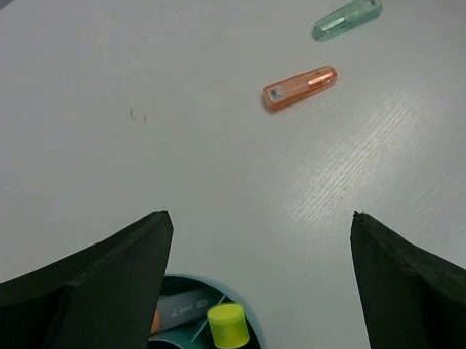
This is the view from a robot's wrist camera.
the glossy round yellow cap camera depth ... 284 mm
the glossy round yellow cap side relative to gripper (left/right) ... Left
